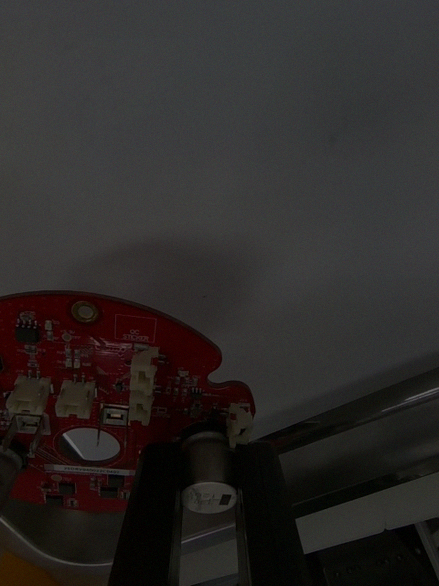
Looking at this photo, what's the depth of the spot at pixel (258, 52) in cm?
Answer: About 10.2 cm from the camera.
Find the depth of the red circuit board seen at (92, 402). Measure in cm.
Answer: The camera is 11.1 cm from the red circuit board seen at (92, 402).
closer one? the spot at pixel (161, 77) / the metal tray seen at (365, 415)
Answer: The spot at pixel (161, 77) is closest.
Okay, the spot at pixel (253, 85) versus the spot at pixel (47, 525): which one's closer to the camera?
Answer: The spot at pixel (253, 85) is nearer the lens.
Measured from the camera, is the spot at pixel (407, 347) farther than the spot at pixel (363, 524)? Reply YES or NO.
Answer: NO
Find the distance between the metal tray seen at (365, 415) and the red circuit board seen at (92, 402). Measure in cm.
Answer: Roughly 11.9 cm.
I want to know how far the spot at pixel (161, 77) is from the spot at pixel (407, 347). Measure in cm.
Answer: It comes to 14.2 cm.
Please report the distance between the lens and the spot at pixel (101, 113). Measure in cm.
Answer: Its depth is about 10.6 cm.
